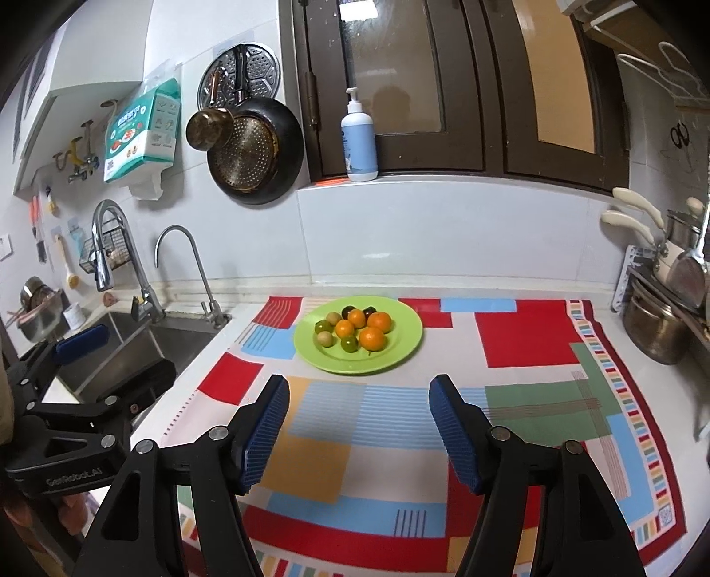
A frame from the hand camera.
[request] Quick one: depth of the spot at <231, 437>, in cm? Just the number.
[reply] 7.3
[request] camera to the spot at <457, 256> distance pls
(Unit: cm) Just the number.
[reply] 50.1
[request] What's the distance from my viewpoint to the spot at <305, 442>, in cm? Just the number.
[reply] 30.0
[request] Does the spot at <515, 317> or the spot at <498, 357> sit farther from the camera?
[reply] spot at <515, 317>
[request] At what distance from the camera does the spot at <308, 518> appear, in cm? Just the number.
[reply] 21.3
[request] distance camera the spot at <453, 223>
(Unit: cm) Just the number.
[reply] 47.0
